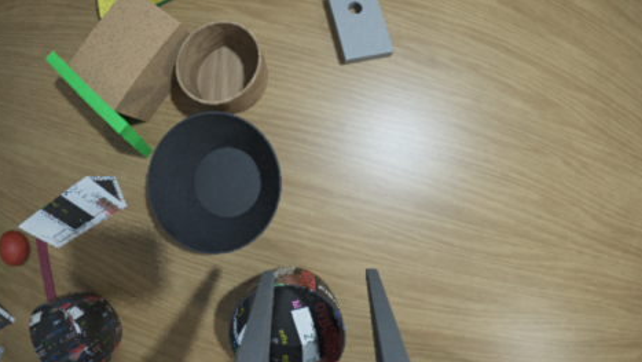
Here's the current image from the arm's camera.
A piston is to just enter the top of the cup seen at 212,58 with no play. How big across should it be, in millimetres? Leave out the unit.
64
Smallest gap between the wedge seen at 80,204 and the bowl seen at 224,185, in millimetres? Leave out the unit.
62
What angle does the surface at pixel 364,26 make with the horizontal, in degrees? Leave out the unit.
0
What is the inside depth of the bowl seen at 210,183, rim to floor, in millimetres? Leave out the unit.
49
